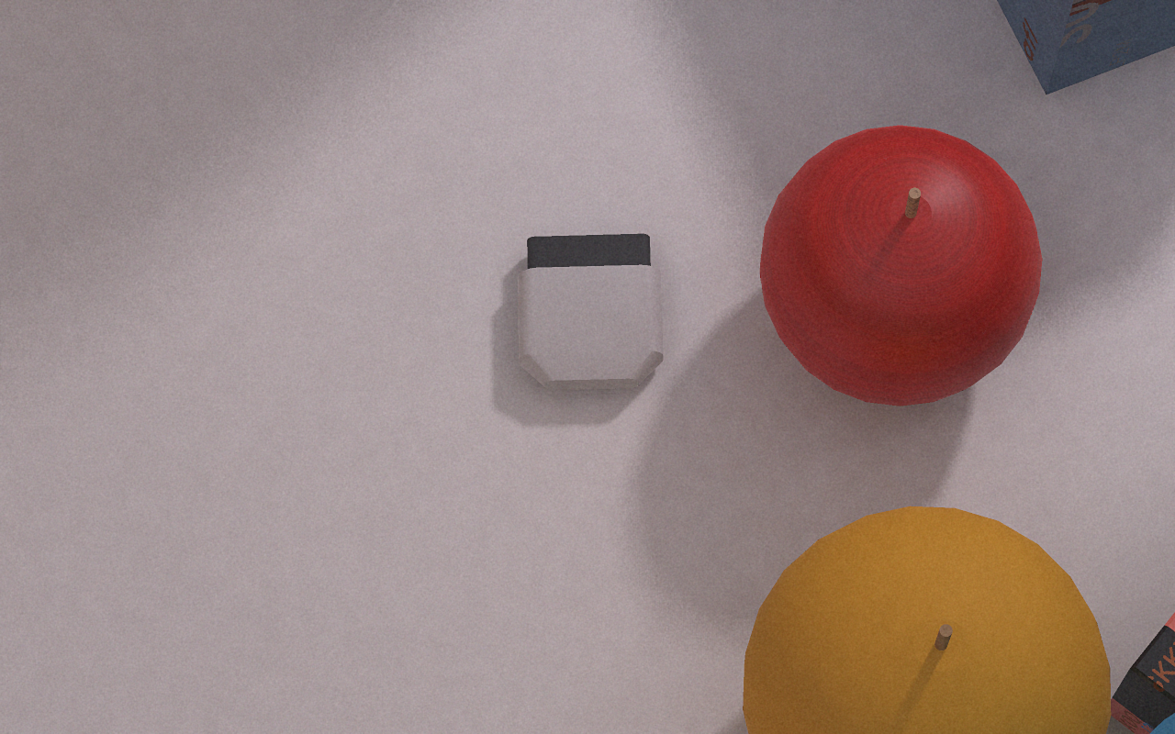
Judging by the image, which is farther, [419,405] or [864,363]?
[419,405]

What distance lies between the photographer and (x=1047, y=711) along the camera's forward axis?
550mm

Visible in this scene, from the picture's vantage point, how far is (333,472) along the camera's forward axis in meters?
0.638

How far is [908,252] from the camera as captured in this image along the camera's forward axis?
23.36 inches

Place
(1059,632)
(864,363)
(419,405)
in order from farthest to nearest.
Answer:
(419,405)
(864,363)
(1059,632)

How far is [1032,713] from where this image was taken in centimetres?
54.9

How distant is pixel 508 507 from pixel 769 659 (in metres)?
0.091

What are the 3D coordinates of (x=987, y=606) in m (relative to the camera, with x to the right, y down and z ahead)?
(0.078, 0.047, 0.553)

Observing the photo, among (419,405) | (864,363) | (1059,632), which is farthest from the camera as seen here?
(419,405)

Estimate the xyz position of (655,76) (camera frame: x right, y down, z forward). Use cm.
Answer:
(1.6, -6.9, 67.2)

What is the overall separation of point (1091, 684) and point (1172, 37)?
181 millimetres

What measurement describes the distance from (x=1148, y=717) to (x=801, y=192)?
0.134 metres

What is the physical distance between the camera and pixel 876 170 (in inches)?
23.67

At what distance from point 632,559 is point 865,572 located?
83mm

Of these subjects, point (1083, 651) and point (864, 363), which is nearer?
point (1083, 651)

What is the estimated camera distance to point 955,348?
60.0 cm

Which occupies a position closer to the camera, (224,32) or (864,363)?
(864,363)

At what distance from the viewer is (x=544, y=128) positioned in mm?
668

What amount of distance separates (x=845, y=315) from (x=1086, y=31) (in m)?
0.099

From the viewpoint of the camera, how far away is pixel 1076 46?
0.647 meters

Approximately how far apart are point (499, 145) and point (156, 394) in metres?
0.100

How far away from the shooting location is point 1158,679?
0.579 m

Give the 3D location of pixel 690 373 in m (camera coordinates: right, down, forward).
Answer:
(0.024, 0.002, 0.645)
